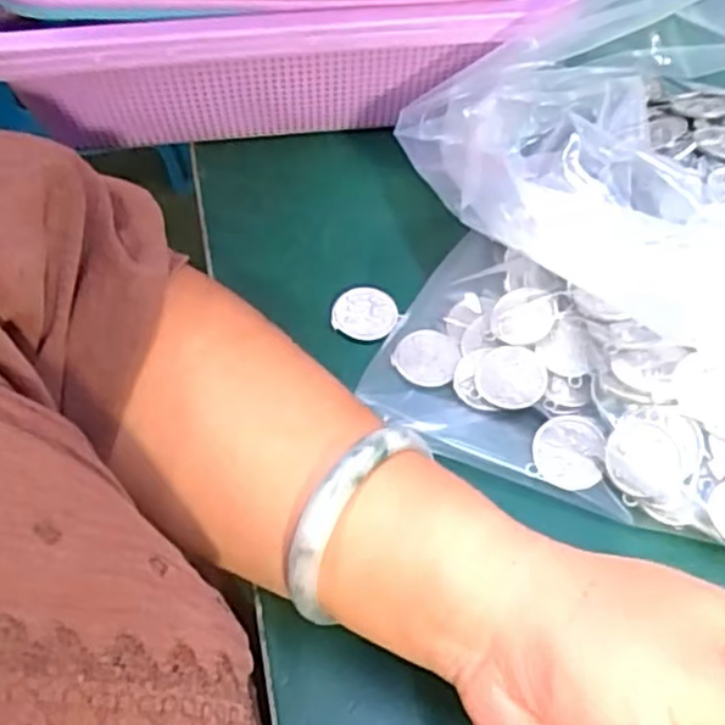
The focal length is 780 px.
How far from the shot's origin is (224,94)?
370mm

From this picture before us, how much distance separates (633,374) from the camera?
0.309 metres

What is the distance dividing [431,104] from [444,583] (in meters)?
0.233

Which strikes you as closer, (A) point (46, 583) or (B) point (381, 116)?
(A) point (46, 583)

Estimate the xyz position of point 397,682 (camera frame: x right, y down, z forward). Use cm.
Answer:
(1.3, 11.0, 27.8)

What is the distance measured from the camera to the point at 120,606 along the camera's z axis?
0.622 feet

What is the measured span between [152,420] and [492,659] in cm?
13.2

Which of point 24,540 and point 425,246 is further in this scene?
point 425,246

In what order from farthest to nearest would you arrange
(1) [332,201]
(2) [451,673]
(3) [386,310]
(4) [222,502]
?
(1) [332,201] → (3) [386,310] → (4) [222,502] → (2) [451,673]

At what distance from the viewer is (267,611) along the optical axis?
0.288m

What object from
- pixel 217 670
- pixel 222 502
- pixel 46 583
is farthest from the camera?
pixel 222 502

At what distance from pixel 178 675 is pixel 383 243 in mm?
240

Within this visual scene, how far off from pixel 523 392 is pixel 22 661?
21.2cm

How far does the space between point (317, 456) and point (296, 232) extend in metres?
0.165

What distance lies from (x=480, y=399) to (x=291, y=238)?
0.415ft

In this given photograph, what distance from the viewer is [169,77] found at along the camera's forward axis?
0.348 m

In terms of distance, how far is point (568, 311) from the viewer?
0.336 m

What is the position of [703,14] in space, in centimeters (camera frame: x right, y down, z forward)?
(15.5, -15.8, 34.3)

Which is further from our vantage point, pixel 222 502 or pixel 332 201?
pixel 332 201

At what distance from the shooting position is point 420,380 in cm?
34.1

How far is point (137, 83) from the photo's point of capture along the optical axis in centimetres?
35.2

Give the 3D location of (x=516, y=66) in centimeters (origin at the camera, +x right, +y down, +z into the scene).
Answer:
(7.2, -13.8, 35.5)

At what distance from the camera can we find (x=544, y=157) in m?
0.316
